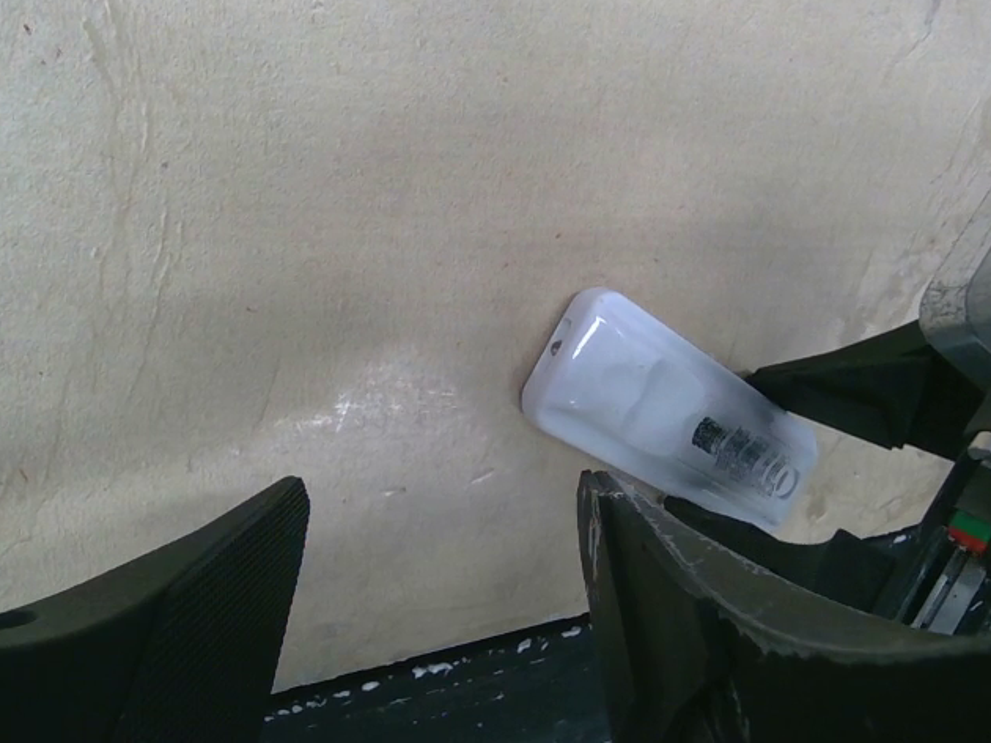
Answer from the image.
Input: need width of the remote control seen at (x=667, y=411)
Answer in a sentence.
Output: I'd say 0.047m.
Input: Give me the range from the camera to the remote control seen at (x=667, y=411). Tell me briefly.
Output: 0.220m from the camera.
